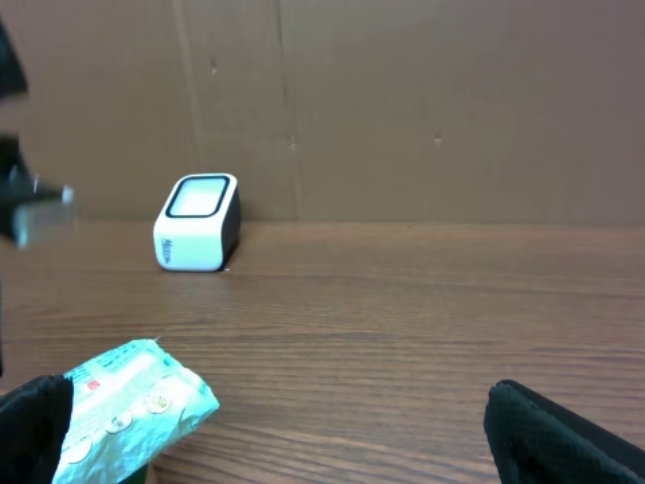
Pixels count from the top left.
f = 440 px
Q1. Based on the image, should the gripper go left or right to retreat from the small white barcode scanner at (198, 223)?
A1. Right.

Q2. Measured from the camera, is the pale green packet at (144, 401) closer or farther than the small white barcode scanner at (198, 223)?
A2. Closer.

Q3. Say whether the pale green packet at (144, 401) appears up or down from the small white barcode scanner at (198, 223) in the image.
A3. Down.

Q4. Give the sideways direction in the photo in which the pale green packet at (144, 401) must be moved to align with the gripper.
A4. Right.

